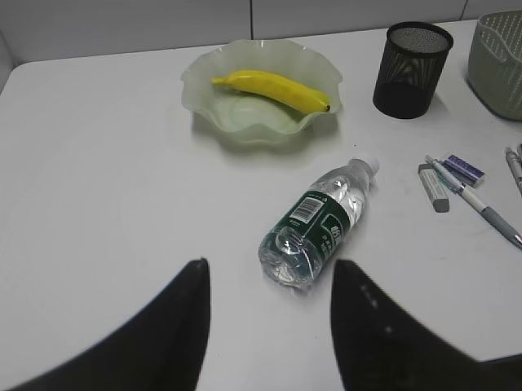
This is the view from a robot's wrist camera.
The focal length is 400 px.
Operator: Is the bottle located at x=302, y=242 left or right of the gripper, and by how much?
(A) right 3.2 cm
(B) left 3.2 cm
Robot: (A) right 3.2 cm
Operator: from the fingertips, is the eraser located at x=437, y=195 under 80 cm away
(A) No
(B) Yes
Robot: (B) Yes
Operator: In this wrist-cam shot, is the yellow banana located at x=283, y=90 on the left or the right side of the fingers?
(A) right
(B) left
Robot: (A) right
